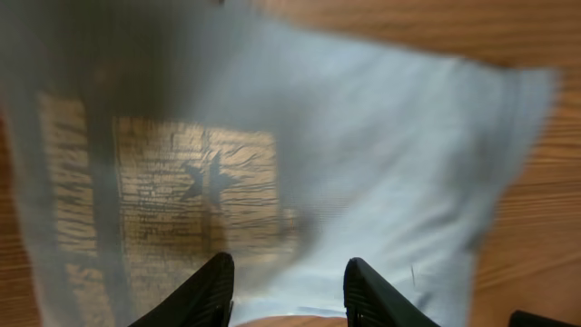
What's the forward offset of the T-shirt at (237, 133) from the fingertips along the tool axis?
Options: 50.5 centimetres | 26.3 centimetres | 13.7 centimetres | 7.2 centimetres
7.2 centimetres
how much sideways and how much vertical for the gripper to target the T-shirt
Options: 2.7 centimetres to the right; 2.0 centimetres up | 2.7 centimetres to the left; 2.0 centimetres up | 2.7 centimetres to the left; 2.0 centimetres down | 2.7 centimetres to the right; 2.0 centimetres down
2.7 centimetres to the left; 2.0 centimetres up
